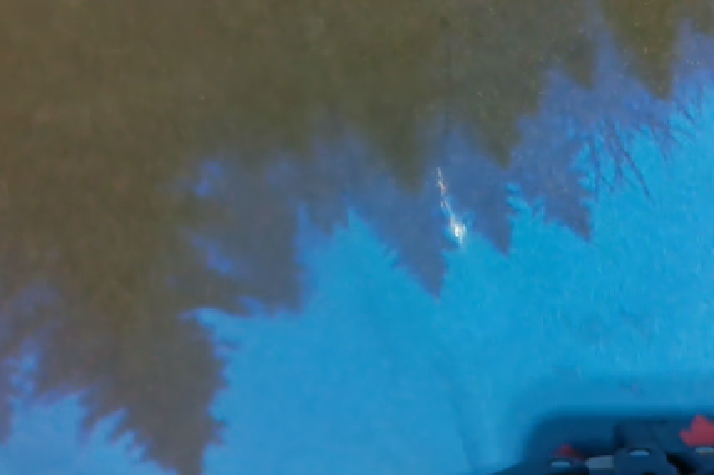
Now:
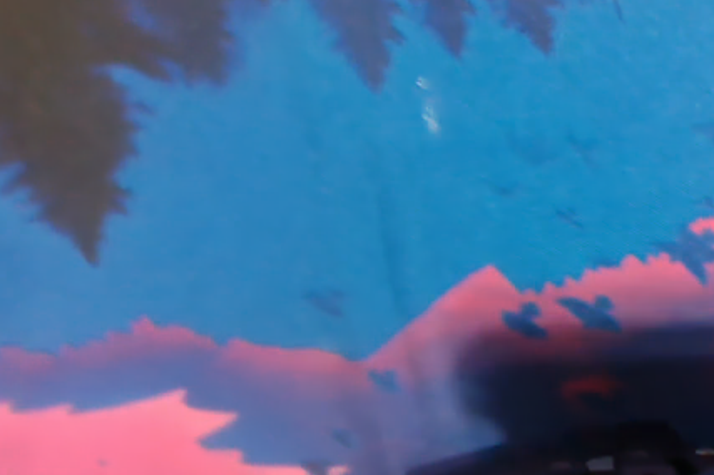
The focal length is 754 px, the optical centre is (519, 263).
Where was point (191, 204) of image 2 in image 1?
[279, 426]
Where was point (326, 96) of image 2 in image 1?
[393, 307]
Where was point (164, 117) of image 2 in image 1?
[249, 349]
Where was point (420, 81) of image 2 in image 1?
[475, 281]
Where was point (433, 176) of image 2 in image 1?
[499, 367]
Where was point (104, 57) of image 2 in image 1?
[192, 303]
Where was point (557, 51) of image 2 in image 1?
[597, 235]
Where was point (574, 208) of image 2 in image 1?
[635, 378]
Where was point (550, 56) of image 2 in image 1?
[592, 241]
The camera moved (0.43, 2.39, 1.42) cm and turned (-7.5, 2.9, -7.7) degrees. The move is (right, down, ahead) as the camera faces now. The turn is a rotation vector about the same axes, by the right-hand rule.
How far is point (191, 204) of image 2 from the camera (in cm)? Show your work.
In image 1: (279, 426)
Lens distortion: small
Corrected for the turn = (279, 426) rotated by (7.5, -2.9, 7.7) degrees = (227, 291)
Shift in y = 291 − 204 = 87 px
Pixels from centre = 291 − 263 = 28 px
Depth = (focal length × move down − pixels from centre × move ahead) ÷ shift = (754 × 2.39 − 28 × 1.42) ÷ 87 = (1802.06 − 39.76) ÷ 87 = 1762.3 ÷ 87 = 20.3 cm
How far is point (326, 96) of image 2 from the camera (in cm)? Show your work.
In image 1: (393, 307)
Lens distortion: small
Corrected for the turn = (393, 307) rotated by (7.5, -2.9, 7.7) degrees = (355, 188)
Shift in y = 188 − 96 = 92 px
Pixels from centre = 188 − 263 = -75 px
Depth = (focal length × move down − pixels from centre × move ahead) ÷ shift = (754 × 2.39 − (-75) × 1.42) ÷ 92 = (1802.06 − (-106.5)) ÷ 92 = 1908.56 ÷ 92 = 20.7 cm
